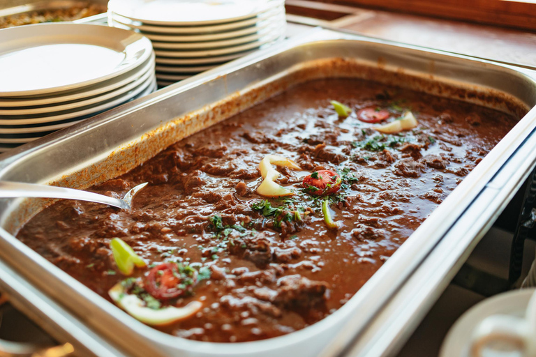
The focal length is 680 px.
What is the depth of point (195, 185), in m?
0.800
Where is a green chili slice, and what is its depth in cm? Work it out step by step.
Location: (125, 256)
Edge pixels: (112, 240), (133, 270)
Apparent span = √((133 − 112)² + (270 − 240)²) = 37 px
Physical span ≈ 3.7 cm
Distance from the camera = focal length × physical span / apparent span = 680 × 3.7 / 37 = 68.0 cm
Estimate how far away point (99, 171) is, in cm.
80.3
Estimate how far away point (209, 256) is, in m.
0.689
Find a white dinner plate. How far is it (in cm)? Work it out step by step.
Location: (195, 28)
Edge pixels: (111, 24), (283, 10)
Apparent span = √((283 − 111)² + (24 − 10)²) = 173 px
Physical span ≈ 23.8 cm
Distance from the camera = focal length × physical span / apparent span = 680 × 23.8 / 173 = 93.5 cm
